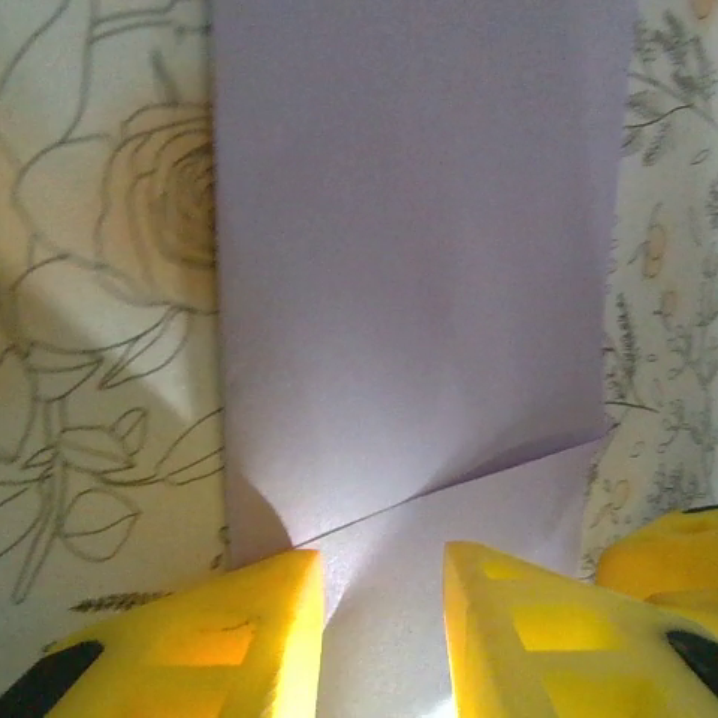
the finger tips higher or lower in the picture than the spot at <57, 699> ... Higher.
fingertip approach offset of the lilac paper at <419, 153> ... 1.2 inches.
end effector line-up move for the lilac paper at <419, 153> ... Right 0.2 inches / up 2.4 inches.
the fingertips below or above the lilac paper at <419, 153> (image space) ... Below.
